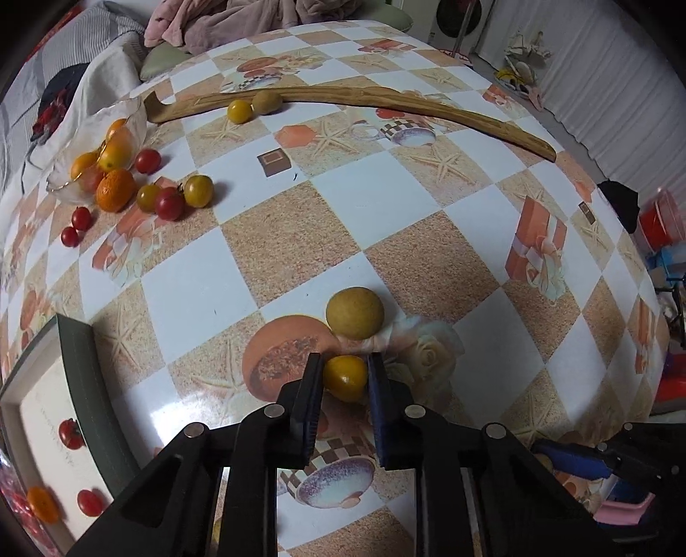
From this vantage point, how far off is the long curved wooden stick at pixel (386, 100)? Answer: 0.190 metres
From where this photo was taken, how far away is the tan longan at pixel (354, 312)? Answer: 0.118 metres
Find the depth of point (169, 331). Answer: 0.128 metres
Along the viewing direction, how far away is the yellow cherry tomato at pixel (345, 378)? Answer: 0.111 metres
What is the distance between the camera and point (150, 429)? Answer: 0.108 metres
I want to know how far point (197, 187) is from the camera. Answer: 0.139 metres
